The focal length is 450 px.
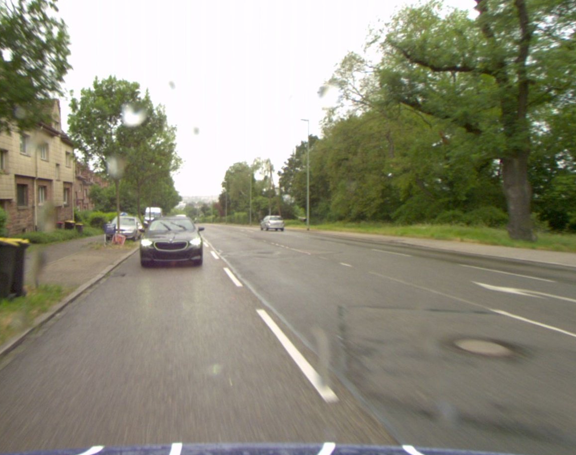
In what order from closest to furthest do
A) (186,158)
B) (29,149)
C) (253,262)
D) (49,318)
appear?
(49,318) → (253,262) → (29,149) → (186,158)

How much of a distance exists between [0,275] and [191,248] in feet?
22.2

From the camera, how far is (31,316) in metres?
6.32

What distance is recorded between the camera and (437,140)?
41375mm

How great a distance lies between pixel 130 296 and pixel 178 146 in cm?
2339

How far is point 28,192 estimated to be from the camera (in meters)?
21.6

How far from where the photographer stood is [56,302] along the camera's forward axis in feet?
24.0

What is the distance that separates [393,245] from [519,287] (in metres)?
11.9

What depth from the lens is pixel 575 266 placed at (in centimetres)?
1497

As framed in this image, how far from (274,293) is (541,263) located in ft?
33.9

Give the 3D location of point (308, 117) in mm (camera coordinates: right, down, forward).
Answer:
(1263, -10129, 42865)

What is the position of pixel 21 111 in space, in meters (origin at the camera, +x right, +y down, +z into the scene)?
(-3.80, -1.66, 5.70)

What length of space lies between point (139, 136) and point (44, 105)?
1293 cm

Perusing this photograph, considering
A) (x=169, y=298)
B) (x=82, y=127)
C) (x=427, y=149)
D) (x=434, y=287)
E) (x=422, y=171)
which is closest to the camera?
(x=169, y=298)

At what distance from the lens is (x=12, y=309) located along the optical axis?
632cm

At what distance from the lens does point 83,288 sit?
934 cm

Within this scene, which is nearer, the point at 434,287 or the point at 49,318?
the point at 49,318

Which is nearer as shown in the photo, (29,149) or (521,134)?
(29,149)

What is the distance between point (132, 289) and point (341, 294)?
444cm

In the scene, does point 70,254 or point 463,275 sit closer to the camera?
point 463,275

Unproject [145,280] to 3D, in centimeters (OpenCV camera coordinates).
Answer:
(-366, 135, 1099)

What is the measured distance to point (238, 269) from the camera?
12238 mm

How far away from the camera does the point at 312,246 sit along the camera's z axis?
20255mm
